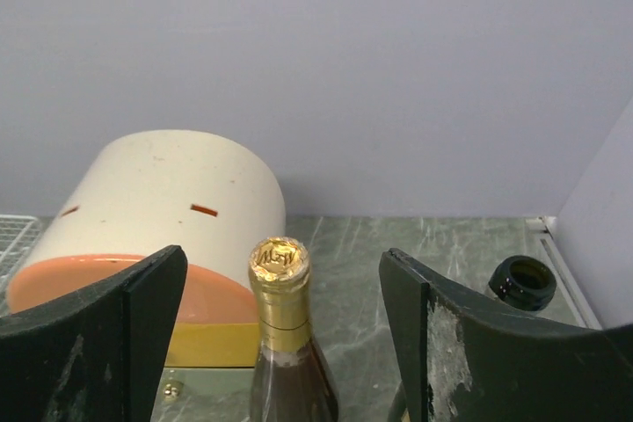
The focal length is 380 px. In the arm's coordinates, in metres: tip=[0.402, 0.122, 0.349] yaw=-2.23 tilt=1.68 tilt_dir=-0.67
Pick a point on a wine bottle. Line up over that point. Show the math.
Wine bottle: pixel (294, 391)
Spot straight below the gripper: (286, 291)
Error right in the image ≈ 0.000 m
Error up in the image ≈ -0.015 m
Image right, in the arm's axes = (cos(yaw), sin(yaw)) = (cos(-2.23), sin(-2.23)) = (-0.612, -0.790)
Image up, in the arm's axes = (-sin(yaw), cos(yaw)) = (0.790, -0.612)
Move = error right × image right + error up × image up = 0.000 × (-0.612, -0.790) + (-0.015) × (0.790, -0.612) = (-0.012, 0.009) m
New position = tip + move = (0.402, 0.122) + (-0.012, 0.009) = (0.390, 0.131) m
Distance to move = √((-0.012)² + 0.009²) = 0.015 m
Already lined up (within 0.02 m)? 0.015 < 0.02, so yes
